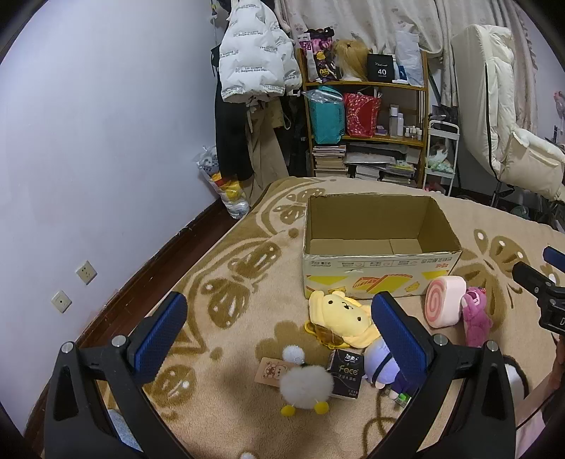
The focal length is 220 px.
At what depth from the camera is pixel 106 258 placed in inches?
31.66

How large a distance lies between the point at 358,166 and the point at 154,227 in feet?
4.01

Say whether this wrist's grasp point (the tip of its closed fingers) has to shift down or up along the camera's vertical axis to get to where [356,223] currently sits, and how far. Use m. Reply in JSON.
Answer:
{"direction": "up", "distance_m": 0.048}

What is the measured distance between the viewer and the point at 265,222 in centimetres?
56.1

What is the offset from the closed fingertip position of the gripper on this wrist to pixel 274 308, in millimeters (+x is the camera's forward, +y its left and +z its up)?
(214, 8, -94)

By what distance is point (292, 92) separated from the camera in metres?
0.97

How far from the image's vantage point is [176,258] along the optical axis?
118.5 cm

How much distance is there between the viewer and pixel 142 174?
923 millimetres

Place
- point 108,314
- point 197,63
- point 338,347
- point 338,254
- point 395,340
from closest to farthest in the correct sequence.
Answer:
point 395,340 → point 338,347 → point 338,254 → point 108,314 → point 197,63

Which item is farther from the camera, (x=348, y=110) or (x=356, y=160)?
(x=356, y=160)

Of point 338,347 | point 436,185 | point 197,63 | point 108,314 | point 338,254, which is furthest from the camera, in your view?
point 436,185

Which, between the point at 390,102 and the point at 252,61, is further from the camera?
the point at 390,102

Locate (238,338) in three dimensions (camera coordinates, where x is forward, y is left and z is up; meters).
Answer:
(0.304, 0.063, -0.166)

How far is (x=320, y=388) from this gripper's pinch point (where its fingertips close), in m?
0.17

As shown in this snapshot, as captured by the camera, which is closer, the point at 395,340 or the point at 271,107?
the point at 395,340

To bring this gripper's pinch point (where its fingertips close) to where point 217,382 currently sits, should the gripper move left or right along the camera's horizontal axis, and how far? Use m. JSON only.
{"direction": "left", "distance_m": 0.087}

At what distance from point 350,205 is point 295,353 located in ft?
0.87

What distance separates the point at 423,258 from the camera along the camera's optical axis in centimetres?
24.8

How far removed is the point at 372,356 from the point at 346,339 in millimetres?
46

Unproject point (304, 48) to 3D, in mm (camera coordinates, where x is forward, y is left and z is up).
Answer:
(849, -136, 964)

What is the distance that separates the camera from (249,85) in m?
0.76

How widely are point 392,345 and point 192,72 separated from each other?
4.789 feet

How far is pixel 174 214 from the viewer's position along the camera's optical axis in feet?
3.80

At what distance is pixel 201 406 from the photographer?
212mm

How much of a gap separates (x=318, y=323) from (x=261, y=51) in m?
1.02

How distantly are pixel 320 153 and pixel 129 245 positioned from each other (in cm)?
116.6

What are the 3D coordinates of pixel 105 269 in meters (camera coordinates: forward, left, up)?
(0.799, 0.850, -0.190)
